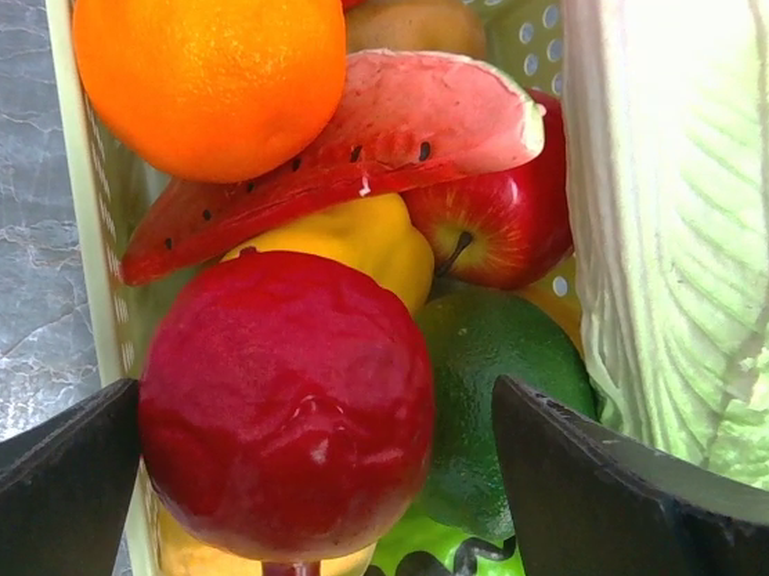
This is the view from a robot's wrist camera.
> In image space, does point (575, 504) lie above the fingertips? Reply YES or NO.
NO
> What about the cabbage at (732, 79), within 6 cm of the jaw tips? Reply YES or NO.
NO
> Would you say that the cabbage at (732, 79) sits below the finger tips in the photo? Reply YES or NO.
NO
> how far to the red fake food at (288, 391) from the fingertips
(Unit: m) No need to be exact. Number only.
0.03
